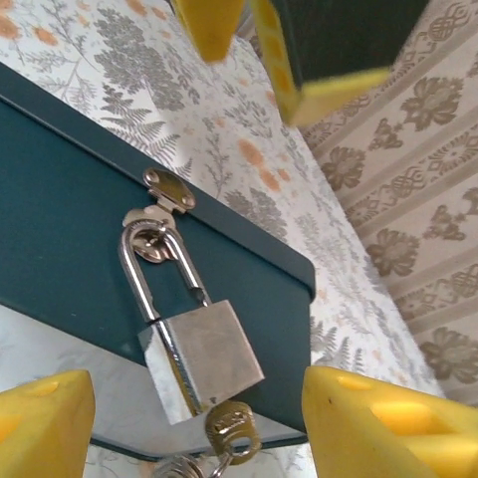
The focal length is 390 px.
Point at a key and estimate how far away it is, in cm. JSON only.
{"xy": [228, 430], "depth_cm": 11.4}
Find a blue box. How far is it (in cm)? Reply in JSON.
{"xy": [2, 169], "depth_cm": 11.5}
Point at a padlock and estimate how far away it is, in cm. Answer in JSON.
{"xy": [206, 354], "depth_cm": 10.7}
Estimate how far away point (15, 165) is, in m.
0.119
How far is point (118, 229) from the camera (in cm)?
13.0
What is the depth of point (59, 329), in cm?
10.5
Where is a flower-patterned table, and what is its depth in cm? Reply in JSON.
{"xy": [141, 60], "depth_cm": 43.6}
